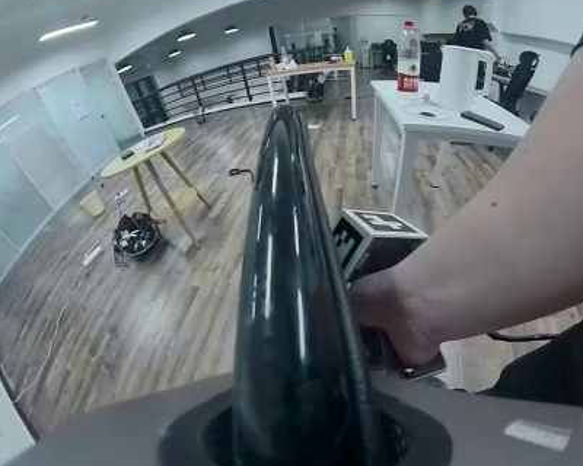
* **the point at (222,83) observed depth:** 434.5cm.
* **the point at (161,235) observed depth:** 167.9cm.
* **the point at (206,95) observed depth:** 469.3cm.
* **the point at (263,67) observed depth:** 411.7cm.
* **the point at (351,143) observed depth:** 226.4cm.
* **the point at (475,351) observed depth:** 69.2cm.
